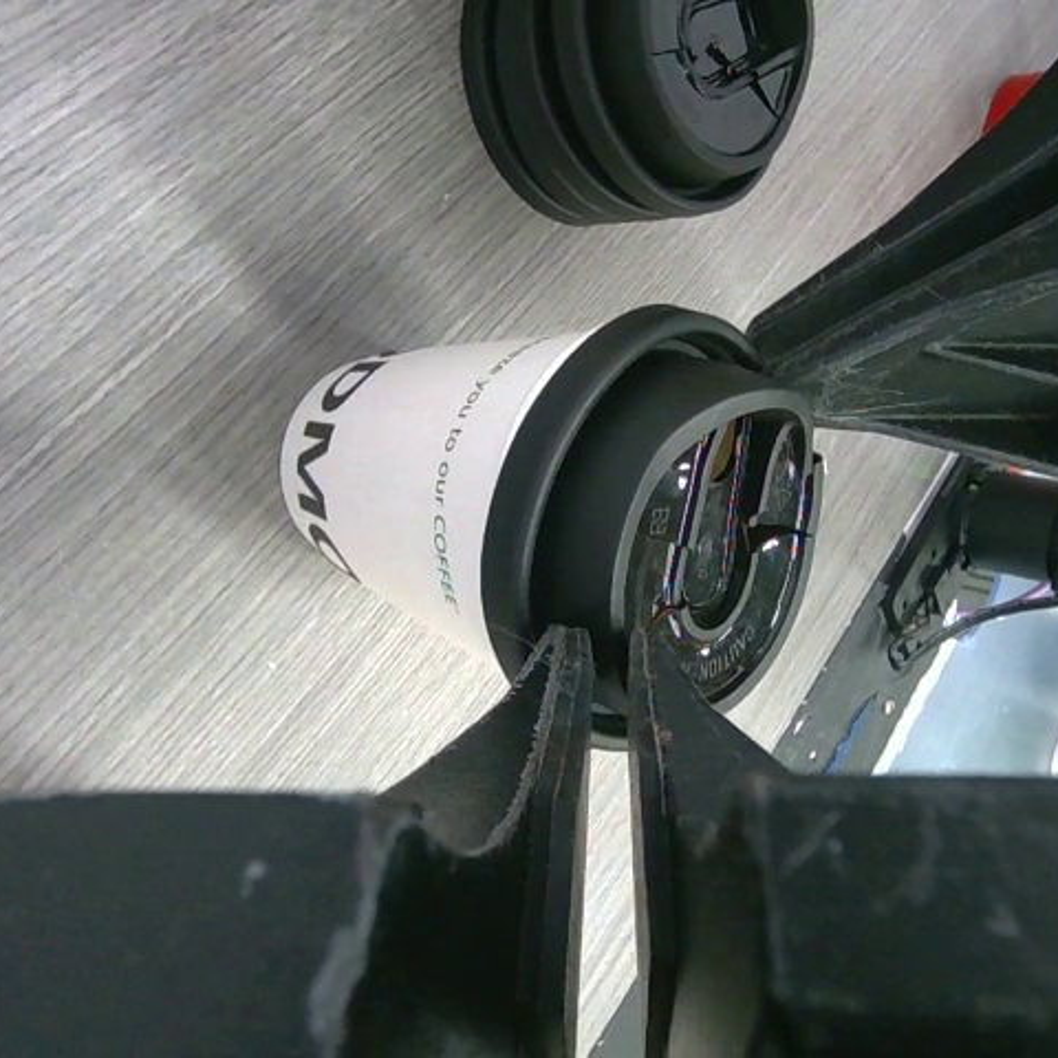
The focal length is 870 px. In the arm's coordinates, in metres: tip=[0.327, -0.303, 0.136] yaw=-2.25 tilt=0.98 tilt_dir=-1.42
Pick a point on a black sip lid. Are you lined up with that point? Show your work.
Black sip lid: pixel (618, 109)
Going straight down, the gripper lands at: (344, 551)
Gap right in the picture ≈ 0.072 m
Gap up in the picture ≈ 0.108 m
Picture right, in the arm's axes = (cos(yaw), sin(yaw)) = (cos(-2.25), sin(-2.25)) = (-0.628, -0.778)
Picture up, in the arm's axes = (-sin(yaw), cos(yaw)) = (0.778, -0.628)
Move = gap right × picture right + gap up × picture up = 0.072 × (-0.628, -0.778) + 0.108 × (0.778, -0.628) = (0.039, -0.124) m
New position = tip + move = (0.327, -0.303) + (0.039, -0.124) = (0.366, -0.427) m
Length of the move = √(0.039² + (-0.124)²) = 0.130 m
Lined up (within 0.02 m)? 0.130 ≥ 0.02, so no
